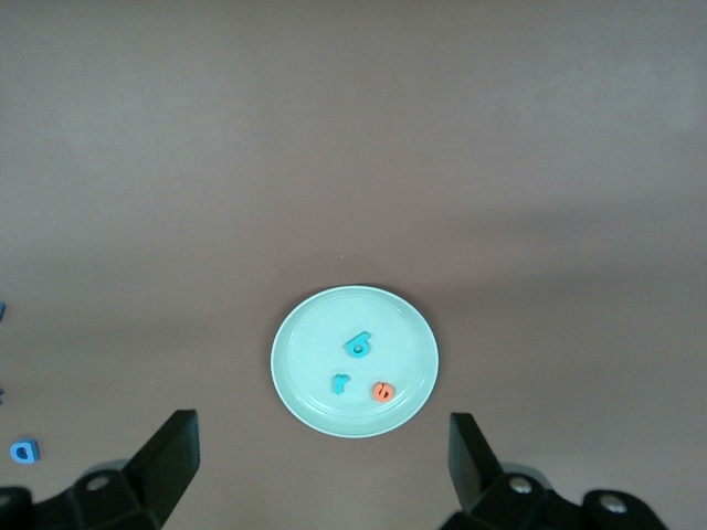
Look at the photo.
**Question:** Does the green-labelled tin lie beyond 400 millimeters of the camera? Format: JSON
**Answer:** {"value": null}

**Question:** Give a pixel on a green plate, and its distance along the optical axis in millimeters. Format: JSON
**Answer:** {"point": [309, 353], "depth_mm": 522}

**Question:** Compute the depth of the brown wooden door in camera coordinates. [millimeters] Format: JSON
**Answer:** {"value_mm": null}

